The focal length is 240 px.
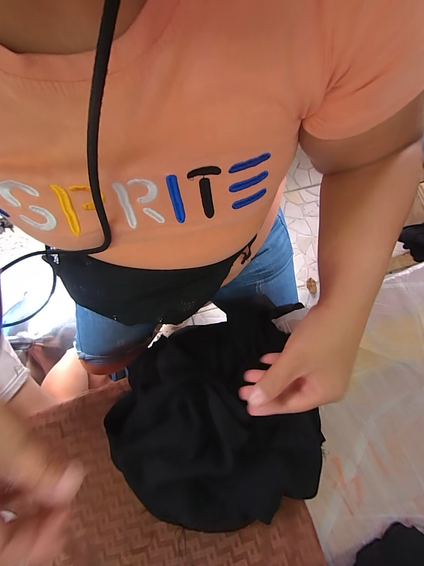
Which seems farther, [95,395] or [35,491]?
[95,395]

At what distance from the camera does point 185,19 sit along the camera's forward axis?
11.6 centimetres

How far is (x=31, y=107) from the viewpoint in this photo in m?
0.137

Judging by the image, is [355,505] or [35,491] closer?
[35,491]

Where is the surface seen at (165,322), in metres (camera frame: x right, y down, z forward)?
(-0.069, 0.059, 0.359)

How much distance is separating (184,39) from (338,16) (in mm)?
75

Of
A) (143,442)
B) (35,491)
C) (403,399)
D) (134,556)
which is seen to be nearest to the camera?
(35,491)

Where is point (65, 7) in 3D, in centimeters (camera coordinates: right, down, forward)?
(-7.1, -13.3, 11.6)

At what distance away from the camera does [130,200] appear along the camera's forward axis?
0.597 ft

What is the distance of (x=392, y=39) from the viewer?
0.404 feet

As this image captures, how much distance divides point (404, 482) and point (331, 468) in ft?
0.306

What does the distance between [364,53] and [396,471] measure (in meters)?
0.424

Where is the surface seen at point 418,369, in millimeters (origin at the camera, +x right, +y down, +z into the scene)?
(278, 117, 324)

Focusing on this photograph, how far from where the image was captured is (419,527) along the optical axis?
0.955 ft

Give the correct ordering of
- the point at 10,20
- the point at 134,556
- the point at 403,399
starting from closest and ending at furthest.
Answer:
1. the point at 10,20
2. the point at 134,556
3. the point at 403,399

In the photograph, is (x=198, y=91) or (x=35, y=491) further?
(x=35, y=491)

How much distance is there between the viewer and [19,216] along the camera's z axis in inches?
7.19

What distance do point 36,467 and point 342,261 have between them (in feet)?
0.963

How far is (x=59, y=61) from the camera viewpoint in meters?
0.128

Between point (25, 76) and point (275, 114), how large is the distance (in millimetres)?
141

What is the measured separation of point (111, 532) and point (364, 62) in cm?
47.8

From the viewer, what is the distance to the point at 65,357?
74.9 cm

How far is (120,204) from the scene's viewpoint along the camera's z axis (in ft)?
0.601
